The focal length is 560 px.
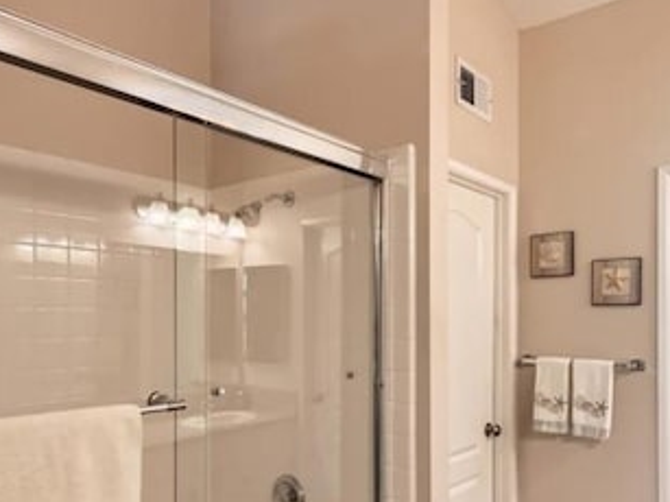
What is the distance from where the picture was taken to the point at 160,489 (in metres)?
1.96

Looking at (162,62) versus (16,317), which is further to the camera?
(162,62)

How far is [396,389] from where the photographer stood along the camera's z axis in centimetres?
180

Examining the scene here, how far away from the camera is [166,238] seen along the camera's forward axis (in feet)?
7.52

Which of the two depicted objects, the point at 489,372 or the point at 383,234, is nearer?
the point at 383,234

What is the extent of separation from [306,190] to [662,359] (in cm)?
156

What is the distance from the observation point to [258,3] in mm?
2465

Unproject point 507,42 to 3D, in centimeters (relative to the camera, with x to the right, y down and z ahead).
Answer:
(82, -95, 263)

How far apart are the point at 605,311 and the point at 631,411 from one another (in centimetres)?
44

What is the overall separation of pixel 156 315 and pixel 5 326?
47 centimetres

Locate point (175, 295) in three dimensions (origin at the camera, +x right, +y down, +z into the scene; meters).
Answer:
(-0.57, 0.18, 2.12)

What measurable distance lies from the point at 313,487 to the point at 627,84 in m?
2.09

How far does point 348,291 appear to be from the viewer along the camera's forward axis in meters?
1.96

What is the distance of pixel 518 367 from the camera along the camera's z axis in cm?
250

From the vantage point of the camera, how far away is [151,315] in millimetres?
2184

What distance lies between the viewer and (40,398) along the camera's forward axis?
6.43ft

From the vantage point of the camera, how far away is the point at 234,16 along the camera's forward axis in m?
2.56

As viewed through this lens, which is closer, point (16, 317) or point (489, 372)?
point (16, 317)

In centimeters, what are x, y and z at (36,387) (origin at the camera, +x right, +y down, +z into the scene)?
(-99, 47, 196)

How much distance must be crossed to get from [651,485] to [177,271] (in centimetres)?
208

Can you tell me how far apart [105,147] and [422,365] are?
1435 millimetres
